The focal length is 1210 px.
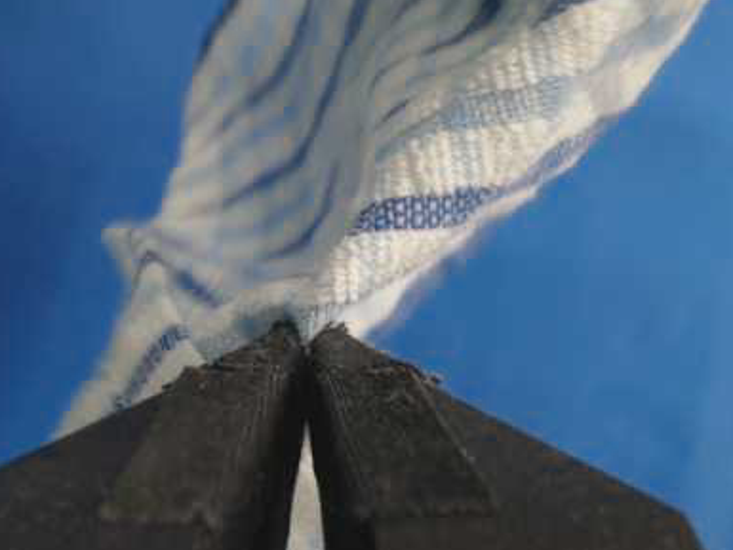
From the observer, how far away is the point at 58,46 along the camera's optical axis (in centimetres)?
40.8

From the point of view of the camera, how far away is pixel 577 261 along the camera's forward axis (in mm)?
405

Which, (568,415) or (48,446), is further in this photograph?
(568,415)

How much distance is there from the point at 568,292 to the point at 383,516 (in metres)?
0.314

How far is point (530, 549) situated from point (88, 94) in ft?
1.117

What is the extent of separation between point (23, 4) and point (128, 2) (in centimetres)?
3.6

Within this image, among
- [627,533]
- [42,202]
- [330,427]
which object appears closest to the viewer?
[627,533]

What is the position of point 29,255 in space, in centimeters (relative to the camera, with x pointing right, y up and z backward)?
(-10.7, 0.6, -38.0)

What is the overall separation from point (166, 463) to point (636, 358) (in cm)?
31.2

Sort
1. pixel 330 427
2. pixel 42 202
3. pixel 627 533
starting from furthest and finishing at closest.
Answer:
pixel 42 202, pixel 330 427, pixel 627 533

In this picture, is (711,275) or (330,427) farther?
(711,275)

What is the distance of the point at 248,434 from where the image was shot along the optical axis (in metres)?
0.114

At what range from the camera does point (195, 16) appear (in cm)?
41.9

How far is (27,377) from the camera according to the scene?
36.6 centimetres

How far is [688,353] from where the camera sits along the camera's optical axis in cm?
40.2

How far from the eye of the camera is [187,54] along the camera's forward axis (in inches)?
16.29

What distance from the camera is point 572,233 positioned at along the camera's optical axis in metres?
0.408

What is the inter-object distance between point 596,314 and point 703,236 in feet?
0.162

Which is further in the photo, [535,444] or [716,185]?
[716,185]

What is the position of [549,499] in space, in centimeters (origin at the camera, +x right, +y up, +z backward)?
(1.5, -1.8, -9.7)

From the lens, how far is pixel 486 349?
0.390 metres

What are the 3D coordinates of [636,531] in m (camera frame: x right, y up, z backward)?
(0.020, -0.019, -0.092)

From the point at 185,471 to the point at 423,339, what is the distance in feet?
0.944
